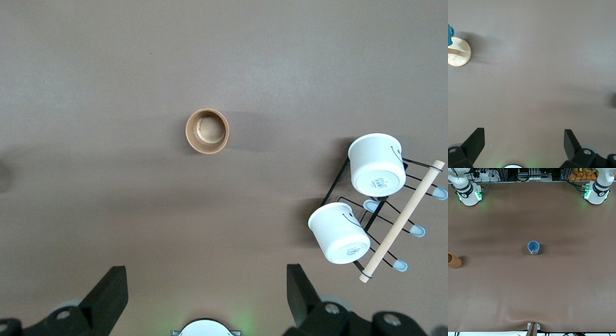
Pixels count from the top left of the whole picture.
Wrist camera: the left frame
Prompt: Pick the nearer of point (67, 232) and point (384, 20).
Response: point (384, 20)

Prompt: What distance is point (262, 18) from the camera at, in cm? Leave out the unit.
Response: 55.2

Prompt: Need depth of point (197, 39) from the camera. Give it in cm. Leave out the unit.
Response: 56.5

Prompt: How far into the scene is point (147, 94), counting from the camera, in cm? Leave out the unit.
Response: 59.2

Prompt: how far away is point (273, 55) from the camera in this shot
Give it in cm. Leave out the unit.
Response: 56.7

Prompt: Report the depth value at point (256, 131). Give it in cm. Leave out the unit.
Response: 60.4

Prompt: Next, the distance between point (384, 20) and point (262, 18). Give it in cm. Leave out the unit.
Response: 24.8

